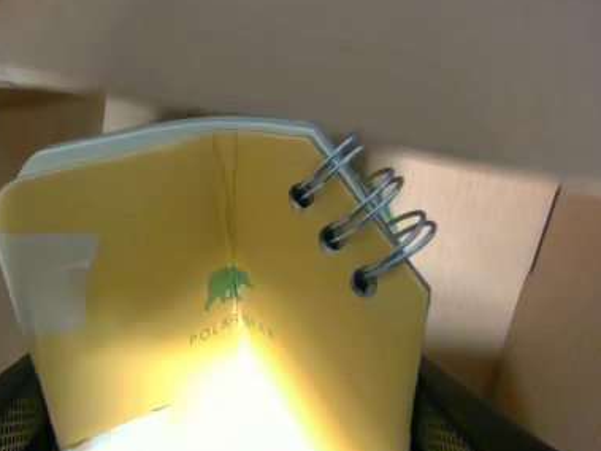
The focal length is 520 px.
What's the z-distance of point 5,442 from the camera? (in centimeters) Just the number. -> 6.0
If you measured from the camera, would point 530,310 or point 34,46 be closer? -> point 34,46
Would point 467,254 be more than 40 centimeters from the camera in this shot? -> nope
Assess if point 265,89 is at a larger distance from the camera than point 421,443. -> yep
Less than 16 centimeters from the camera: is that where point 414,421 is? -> yep
